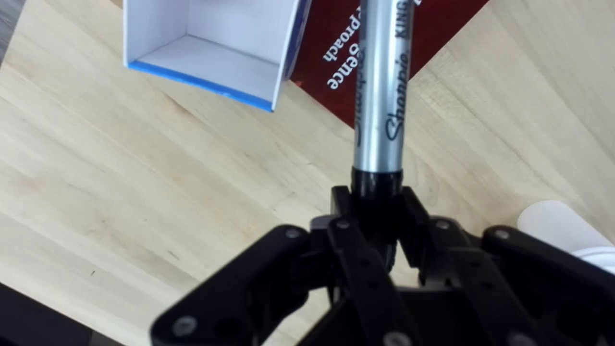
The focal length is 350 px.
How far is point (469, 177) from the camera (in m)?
0.368
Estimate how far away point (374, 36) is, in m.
0.137
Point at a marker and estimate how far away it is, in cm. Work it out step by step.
Pixel: (382, 105)
Opposite edges: (355, 97), (406, 100)
Apparent size = √((406 - 355)² + (100 - 97)²) = 51 px
Real size ≈ 2.0 cm
Depth = focal length × real size / apparent size = 350 × 2.0 / 51 = 13.7 cm
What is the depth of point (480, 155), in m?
0.354
